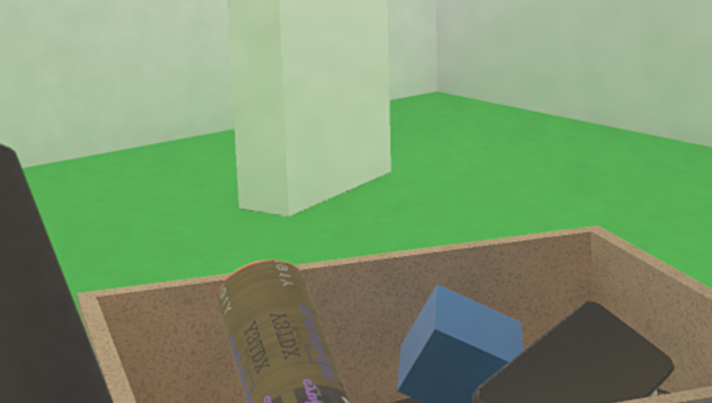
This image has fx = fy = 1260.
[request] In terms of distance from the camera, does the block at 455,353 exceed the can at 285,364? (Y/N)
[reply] Y
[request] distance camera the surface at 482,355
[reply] about 82.5 cm
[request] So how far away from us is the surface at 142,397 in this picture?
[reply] about 88.7 cm
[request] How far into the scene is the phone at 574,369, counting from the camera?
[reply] about 76.3 cm
